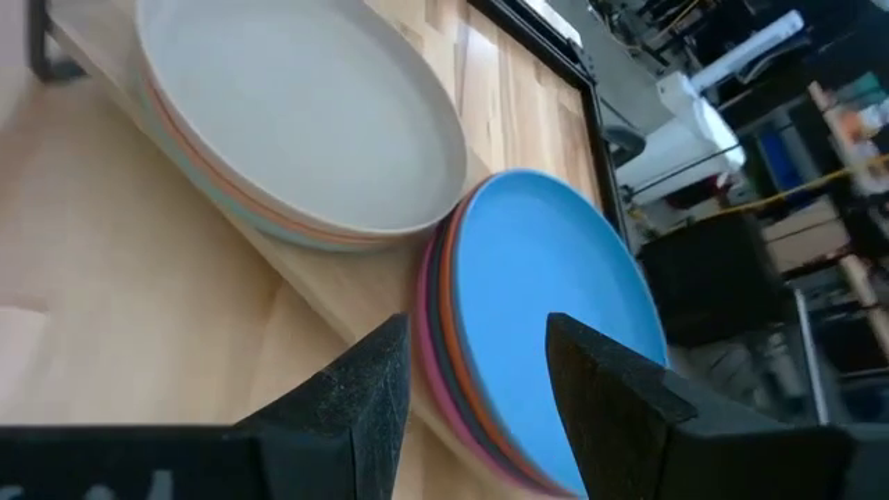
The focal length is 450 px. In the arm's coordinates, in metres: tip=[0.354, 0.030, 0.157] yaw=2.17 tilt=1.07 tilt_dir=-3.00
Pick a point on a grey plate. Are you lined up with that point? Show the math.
Grey plate: at (300, 113)
Spot straight below the gripper: (251, 427)
Error right in the image ≈ -0.026 m (as if seen from straight overhead; perspective puts the point's pixel right of the landing spot)
Error up in the image ≈ 0.161 m
Image right, in the arm's axes = (cos(yaw), sin(yaw)) = (cos(2.17), sin(2.17)) = (-0.564, 0.826)
Image up, in the arm's axes = (-sin(yaw), cos(yaw)) = (-0.826, -0.564)
Move = error right × image right + error up × image up = -0.026 × (-0.564, 0.826) + 0.161 × (-0.826, -0.564) = (-0.118, -0.112) m
New position = tip + move = (0.354, 0.030) + (-0.118, -0.112) = (0.236, -0.082) m
Distance to move = √((-0.118)² + (-0.112)²) = 0.163 m
Lined up (within 0.02 m)? 0.163 ≥ 0.02, so no
